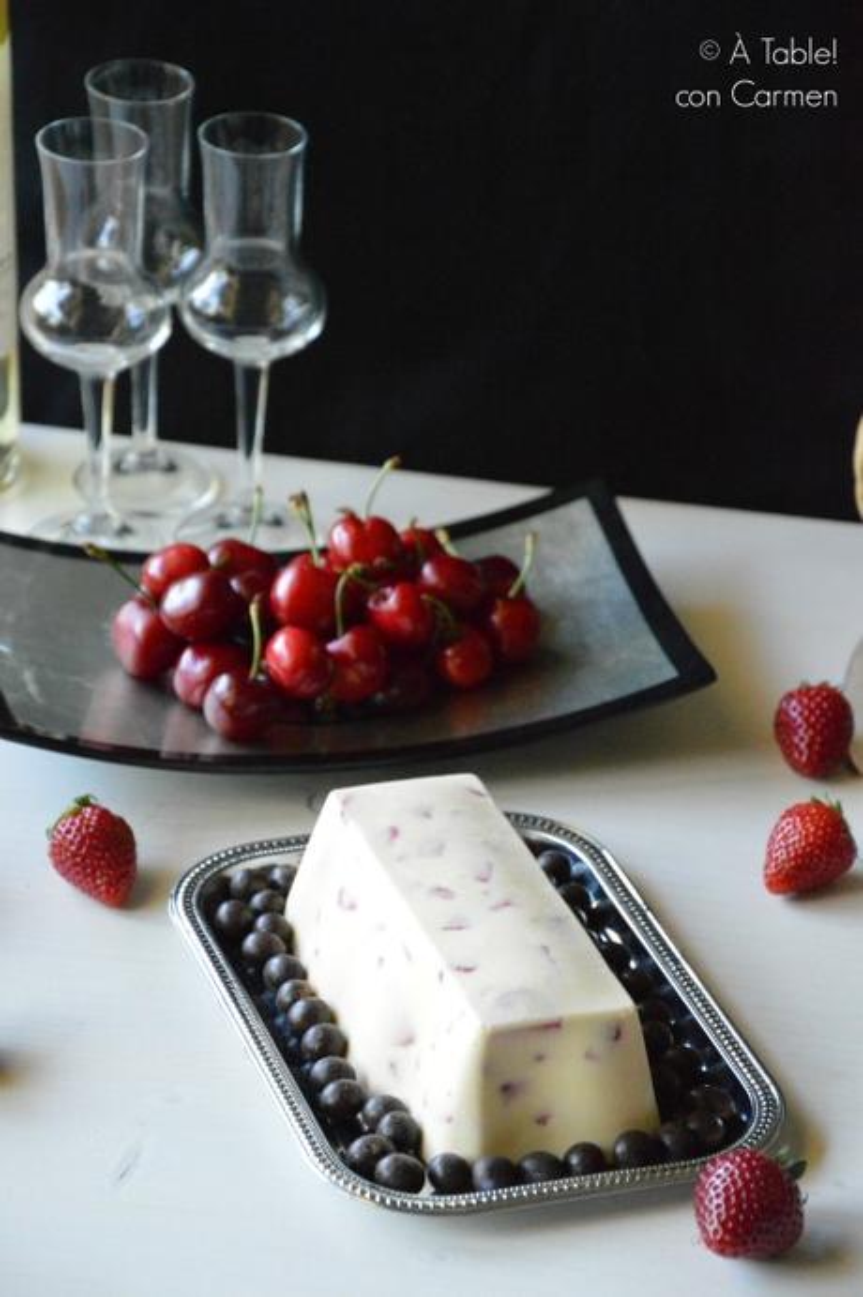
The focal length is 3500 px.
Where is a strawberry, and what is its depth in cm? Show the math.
Location: (747, 1205)
Edge pixels: (702, 1168), (796, 1241)
Apparent size = √((796 − 702)² + (1241 − 1168)²) = 119 px
Real size ≈ 3.4 cm
Depth = focal length × real size ÷ apparent size = 3500 × 3.4 ÷ 119 = 100.0 cm
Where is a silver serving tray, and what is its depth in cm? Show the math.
Location: (524, 1192)
Edge pixels: (203, 967), (777, 1091)
Apparent size = √((777 − 203)² + (1091 − 967)²) = 587 px
Real size ≈ 18.3 cm
Depth = focal length × real size ÷ apparent size = 3500 × 18.3 ÷ 587 = 109.1 cm
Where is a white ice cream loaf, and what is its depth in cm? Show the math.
Location: (464, 975)
Edge pixels: (329, 798), (606, 1147)
Apparent size = √((606 − 329)² + (1147 − 798)²) = 446 px
Real size ≈ 13.5 cm
Depth = focal length × real size ÷ apparent size = 3500 × 13.5 ÷ 446 = 105.9 cm
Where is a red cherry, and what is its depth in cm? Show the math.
Location: (201, 607)
Edge pixels: (160, 612), (241, 599)
Apparent size = √((241 − 160)² + (612 − 599)²) = 82 px
Real size ≈ 2.9 cm
Depth = focal length × real size ÷ apparent size = 3500 × 2.9 ÷ 82 = 123.8 cm
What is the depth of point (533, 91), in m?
1.403
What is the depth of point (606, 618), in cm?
131.4
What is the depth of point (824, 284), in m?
1.435
